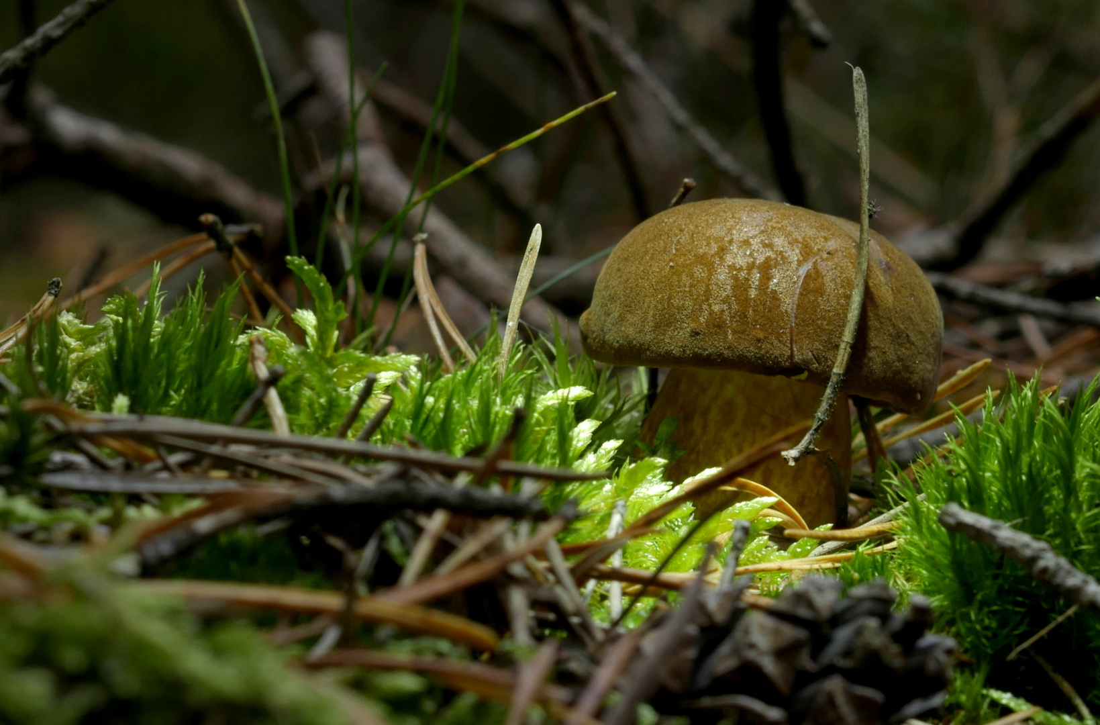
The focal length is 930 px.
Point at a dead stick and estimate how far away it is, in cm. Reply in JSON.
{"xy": [858, 284], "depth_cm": 13.7}
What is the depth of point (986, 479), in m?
0.119
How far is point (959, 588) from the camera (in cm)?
11.1
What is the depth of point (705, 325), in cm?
14.1
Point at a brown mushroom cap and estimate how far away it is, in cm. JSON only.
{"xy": [766, 301], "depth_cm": 14.1}
